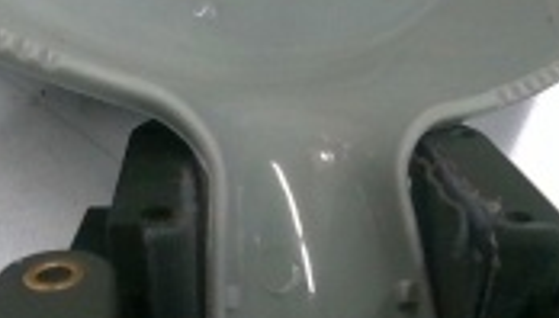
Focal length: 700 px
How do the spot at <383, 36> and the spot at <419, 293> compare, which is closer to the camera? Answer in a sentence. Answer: Out of the spot at <383, 36> and the spot at <419, 293>, closest to the camera is the spot at <419, 293>.
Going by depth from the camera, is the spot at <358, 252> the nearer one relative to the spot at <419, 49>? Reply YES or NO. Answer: YES
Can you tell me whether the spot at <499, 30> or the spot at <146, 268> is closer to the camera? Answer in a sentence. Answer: Comparing the spot at <499, 30> and the spot at <146, 268>, the smaller distance from the camera belongs to the spot at <146, 268>.
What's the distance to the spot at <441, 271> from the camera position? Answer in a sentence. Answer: From the viewpoint of this photo, the spot at <441, 271> is 0.083m away.
